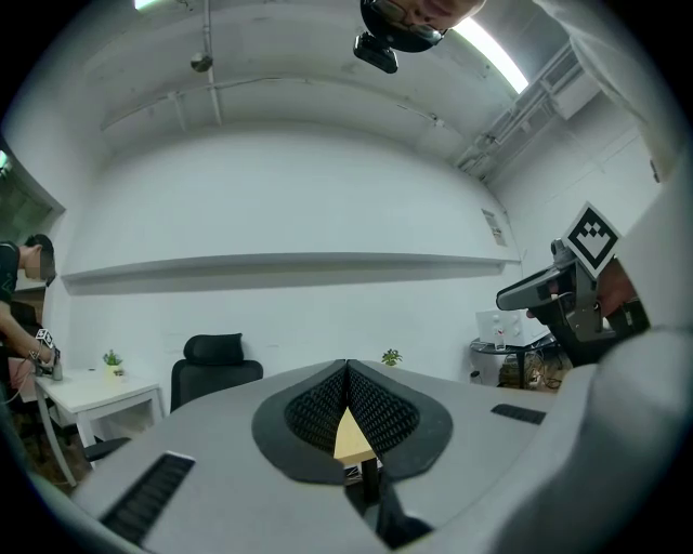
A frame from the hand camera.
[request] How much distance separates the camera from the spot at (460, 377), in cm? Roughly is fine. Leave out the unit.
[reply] 112
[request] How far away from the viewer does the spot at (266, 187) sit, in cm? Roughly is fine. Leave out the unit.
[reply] 98
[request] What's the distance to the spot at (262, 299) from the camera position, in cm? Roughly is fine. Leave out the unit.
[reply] 92
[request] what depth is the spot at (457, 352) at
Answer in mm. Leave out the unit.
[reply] 1185
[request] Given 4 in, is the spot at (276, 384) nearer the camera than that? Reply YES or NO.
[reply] YES.
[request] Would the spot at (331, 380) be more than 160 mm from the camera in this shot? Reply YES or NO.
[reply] NO.
